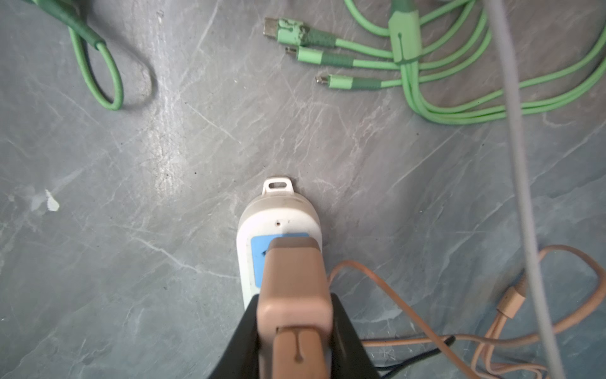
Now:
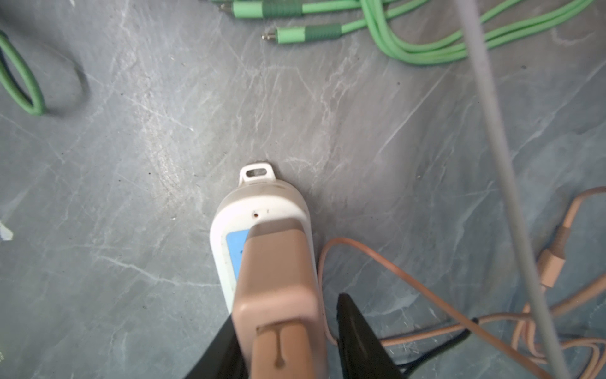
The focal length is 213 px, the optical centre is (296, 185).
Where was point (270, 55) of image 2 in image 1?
[318, 93]
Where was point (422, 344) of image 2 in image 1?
[399, 352]
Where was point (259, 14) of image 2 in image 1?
[318, 61]
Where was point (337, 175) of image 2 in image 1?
[355, 200]
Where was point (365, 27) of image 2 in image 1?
[400, 85]
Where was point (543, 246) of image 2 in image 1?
[509, 283]
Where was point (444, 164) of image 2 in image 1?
[442, 204]
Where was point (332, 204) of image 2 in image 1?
[346, 223]
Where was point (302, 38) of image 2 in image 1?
[349, 86]
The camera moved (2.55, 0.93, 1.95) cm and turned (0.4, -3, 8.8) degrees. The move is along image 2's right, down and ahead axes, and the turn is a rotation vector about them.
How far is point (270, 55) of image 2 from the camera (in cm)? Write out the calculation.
Same point in image 1: (318, 93)
Lens distortion: small, but non-square pixels can throw off triangulation
Estimated depth ≈ 11.0 cm
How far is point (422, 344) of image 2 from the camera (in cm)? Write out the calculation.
Same point in image 1: (399, 352)
Lens distortion: small, but non-square pixels can throw off triangulation
Estimated depth ≈ 17.2 cm
